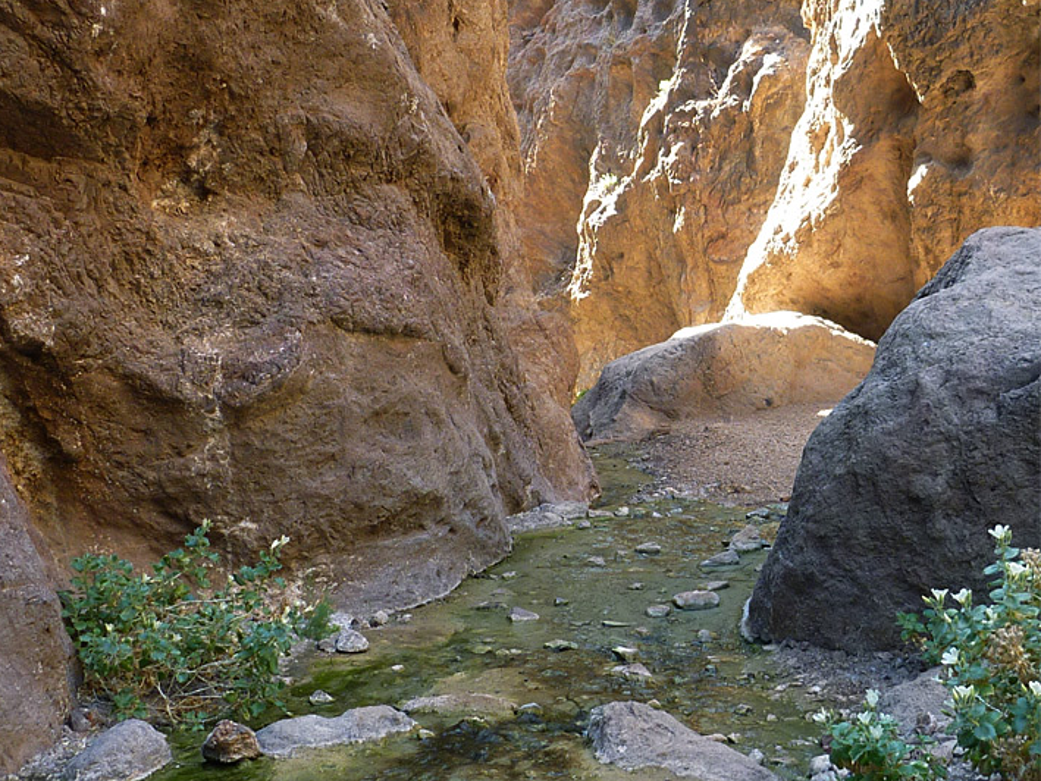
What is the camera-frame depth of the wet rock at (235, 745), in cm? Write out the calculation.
Opposite edges: (201, 748), (259, 748)
Real size parallel to the image plane ≈ 17.6 cm
Size in pixels = 259 - 201 = 58 px
Focal length ≈ 1160 px
Distance from the camera = focal length × real size / size in pixels = 1160 × 17.6 / 58 = 352.0 cm
